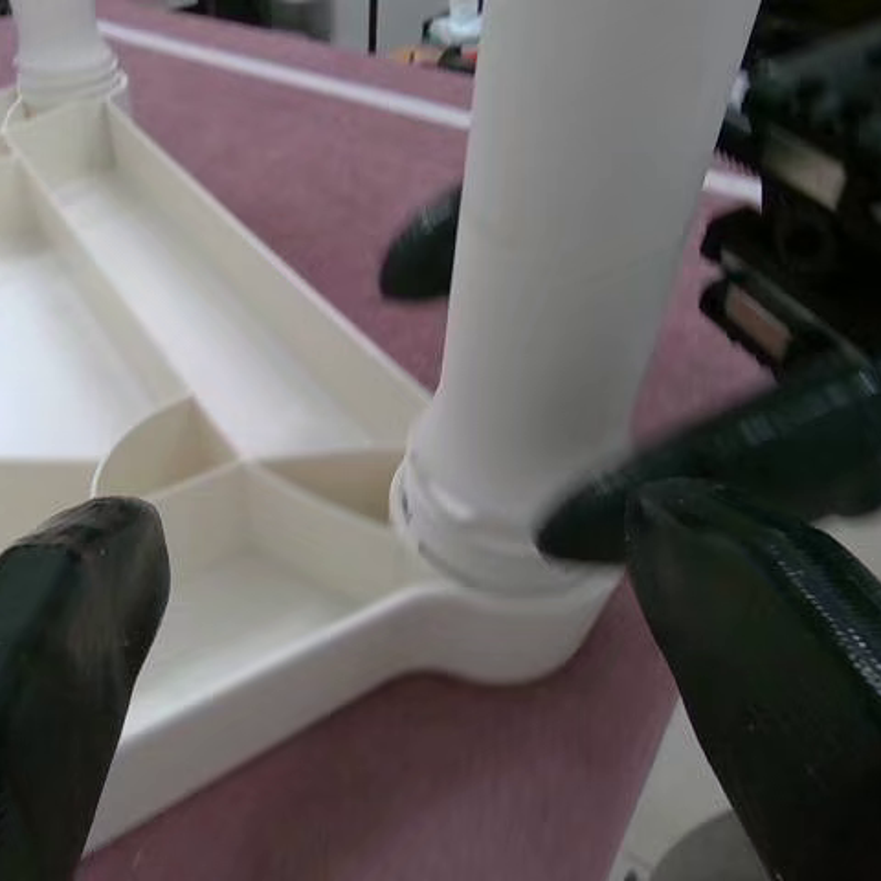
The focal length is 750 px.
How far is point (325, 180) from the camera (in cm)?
41.2
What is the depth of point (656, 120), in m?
0.109
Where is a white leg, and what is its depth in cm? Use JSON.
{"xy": [601, 92], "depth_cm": 10.5}
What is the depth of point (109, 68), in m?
0.408
